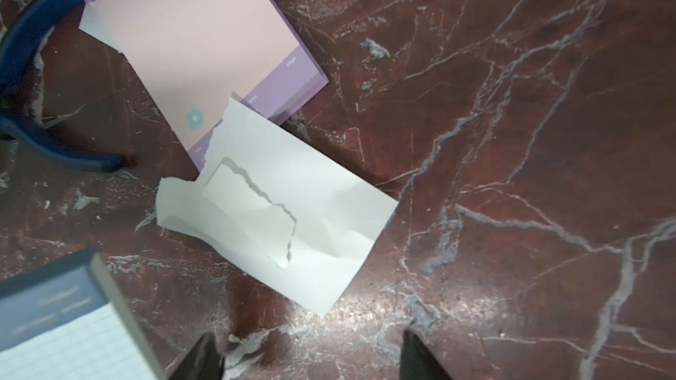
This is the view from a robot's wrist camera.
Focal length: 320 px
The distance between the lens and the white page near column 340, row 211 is 18.2 centimetres.
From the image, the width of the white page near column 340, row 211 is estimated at 10.7 centimetres.
